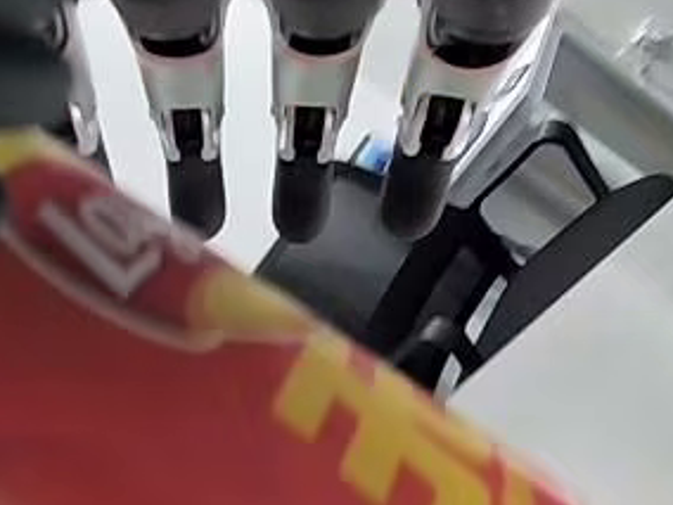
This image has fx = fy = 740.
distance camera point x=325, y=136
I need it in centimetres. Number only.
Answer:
17.4
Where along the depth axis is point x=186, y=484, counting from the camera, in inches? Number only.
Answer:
2.9
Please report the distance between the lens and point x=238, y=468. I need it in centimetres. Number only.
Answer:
7.7
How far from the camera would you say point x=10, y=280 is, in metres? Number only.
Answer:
0.080
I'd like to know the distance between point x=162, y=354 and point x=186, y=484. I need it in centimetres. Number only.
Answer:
1.5
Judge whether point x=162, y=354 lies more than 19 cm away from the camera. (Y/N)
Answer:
N
